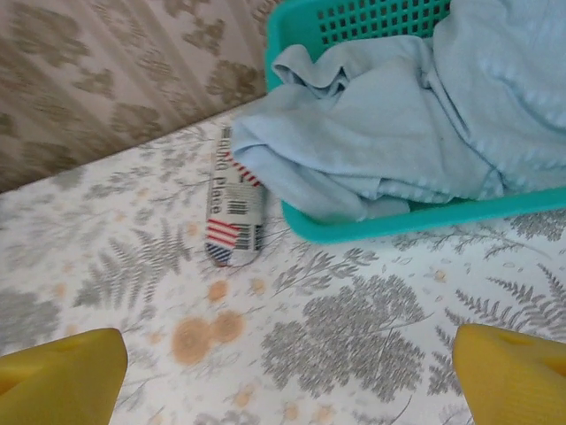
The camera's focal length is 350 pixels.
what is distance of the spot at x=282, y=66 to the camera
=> The distance from the camera to the spot at x=282, y=66 is 30.4 centimetres.
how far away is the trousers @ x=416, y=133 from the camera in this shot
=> The photo places the trousers @ x=416, y=133 at a depth of 27.5 centimetres.
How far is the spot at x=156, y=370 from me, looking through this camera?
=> The spot at x=156, y=370 lies at roughly 34.9 centimetres from the camera.
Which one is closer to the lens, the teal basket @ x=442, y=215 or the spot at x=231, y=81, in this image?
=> Of the teal basket @ x=442, y=215 and the spot at x=231, y=81, the lower depth value goes to the teal basket @ x=442, y=215.
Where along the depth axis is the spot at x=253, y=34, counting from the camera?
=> By my estimate, the spot at x=253, y=34 is 38.7 centimetres from the camera.
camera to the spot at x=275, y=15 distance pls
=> The distance from the camera to the spot at x=275, y=15 comes out to 33.8 centimetres.
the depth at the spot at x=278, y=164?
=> The camera sees the spot at x=278, y=164 at a depth of 26.6 centimetres.
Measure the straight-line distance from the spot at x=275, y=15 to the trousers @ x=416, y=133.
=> Taking depth into account, the spot at x=275, y=15 and the trousers @ x=416, y=133 are 18.5 centimetres apart.
